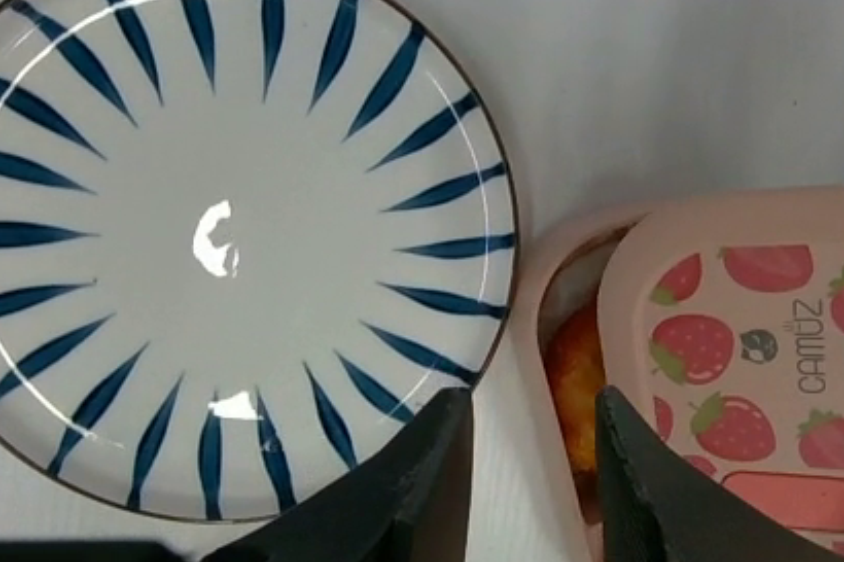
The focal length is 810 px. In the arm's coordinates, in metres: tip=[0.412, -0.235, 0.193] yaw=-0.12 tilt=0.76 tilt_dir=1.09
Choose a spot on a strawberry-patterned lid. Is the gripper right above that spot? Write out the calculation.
Strawberry-patterned lid: at (797, 334)
Where the gripper would land: (392, 285)
Error right in the image: about 0.085 m
Error up in the image: about 0.000 m
Image right, in the arm's axes = (cos(yaw), sin(yaw)) = (cos(-0.12), sin(-0.12)) = (0.993, -0.120)
Image up, in the arm's axes = (-sin(yaw), cos(yaw)) = (0.120, 0.993)
Move = error right * image right + error up * image up = 0.085 * (0.993, -0.120) + 0.000 * (0.120, 0.993) = (0.084, -0.010) m
Target = tip + move = (0.412, -0.235) + (0.084, -0.010) = (0.496, -0.245) m
Distance to move = sqrt(0.084^2 + (-0.010)^2) = 0.085 m
Lined up (within 0.02 m)? 0.085 >= 0.02, so no
